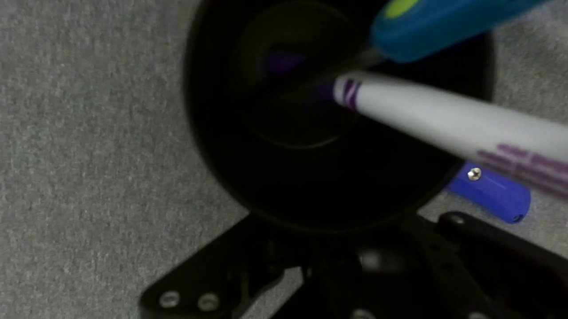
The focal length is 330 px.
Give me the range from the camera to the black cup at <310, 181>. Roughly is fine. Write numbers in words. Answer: thirteen centimetres
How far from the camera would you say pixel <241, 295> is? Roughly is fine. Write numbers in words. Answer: ten centimetres
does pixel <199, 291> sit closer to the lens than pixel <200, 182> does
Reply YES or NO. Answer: YES
